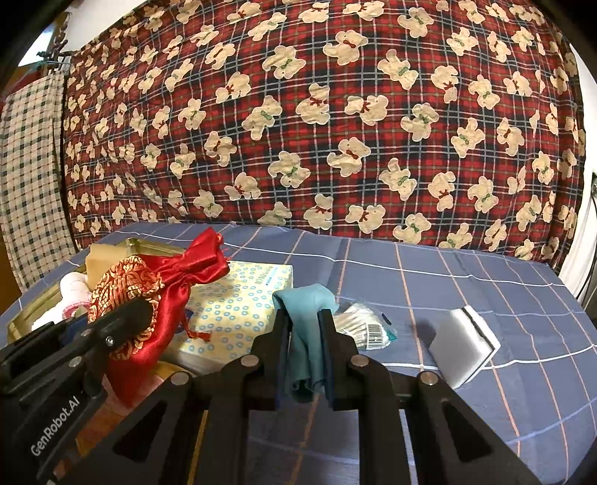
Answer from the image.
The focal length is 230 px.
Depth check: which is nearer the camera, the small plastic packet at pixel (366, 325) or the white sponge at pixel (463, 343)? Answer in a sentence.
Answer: Comparing how far the small plastic packet at pixel (366, 325) and the white sponge at pixel (463, 343) are from the camera, the nearer is the white sponge.
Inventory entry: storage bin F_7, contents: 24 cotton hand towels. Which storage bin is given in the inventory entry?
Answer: Bin F_7
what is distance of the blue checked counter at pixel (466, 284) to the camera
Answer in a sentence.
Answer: Along the camera's viewing axis, the blue checked counter at pixel (466, 284) is 0.287 meters out.
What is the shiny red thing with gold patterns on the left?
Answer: It looks like a decorative fabric pouch gathered at the neck.
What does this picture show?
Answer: It shows a black gripper with a piece of cloth over a checked surface that has several small items on it, in front of a patterned hanging fabric.
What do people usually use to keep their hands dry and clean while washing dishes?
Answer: Rubber gloves
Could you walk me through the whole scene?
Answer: A black gripper is holding a teal cloth above a surface covered in blue checked fabric. Around it are a dotted pack, a red and gold pouch, a plastic packet and a small white block. A red plaid fabric with a teddy bear print hangs behind everything.
